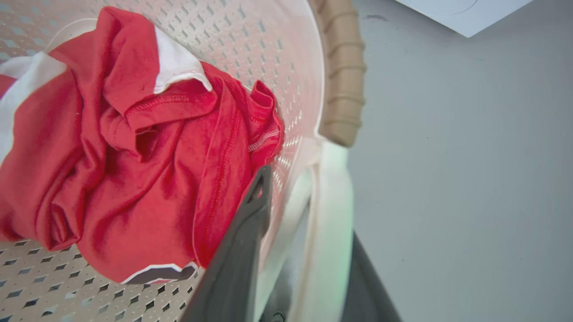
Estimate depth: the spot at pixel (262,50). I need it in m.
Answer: 0.171 m
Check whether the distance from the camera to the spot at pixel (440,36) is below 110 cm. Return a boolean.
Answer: true
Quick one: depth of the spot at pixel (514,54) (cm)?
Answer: 45.0 cm
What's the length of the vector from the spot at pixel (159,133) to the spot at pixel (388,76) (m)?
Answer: 0.436 m
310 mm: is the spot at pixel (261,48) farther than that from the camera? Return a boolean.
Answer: false
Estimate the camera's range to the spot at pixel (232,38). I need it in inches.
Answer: 7.2 in
